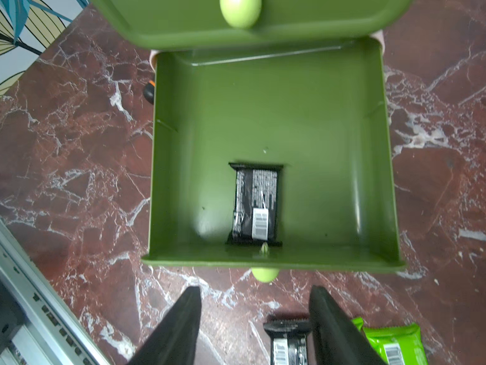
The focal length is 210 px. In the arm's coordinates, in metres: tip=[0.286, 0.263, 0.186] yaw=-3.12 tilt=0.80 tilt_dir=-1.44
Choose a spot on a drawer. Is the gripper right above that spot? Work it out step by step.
Drawer: pixel (283, 120)
Where the gripper would land: (266, 278)
Offset right in the image ≈ 0.019 m
Offset up in the image ≈ 0.140 m
Image right, in the arm's axes = (cos(yaw), sin(yaw)) = (cos(-3.12), sin(-3.12)) = (-1.000, -0.022)
Image up, in the arm's axes = (-sin(yaw), cos(yaw)) = (0.022, -1.000)
Move = offset right × image right + offset up × image up = 0.019 × (-1.000, -0.022) + 0.140 × (0.022, -1.000) = (-0.016, -0.140) m
Target = tip + move = (0.286, 0.263) + (-0.016, -0.140) = (0.270, 0.123) m
Length of the move = √((-0.016)² + (-0.140)²) = 0.141 m
Lined up (within 0.02 m)? 0.141 ≥ 0.02, so no
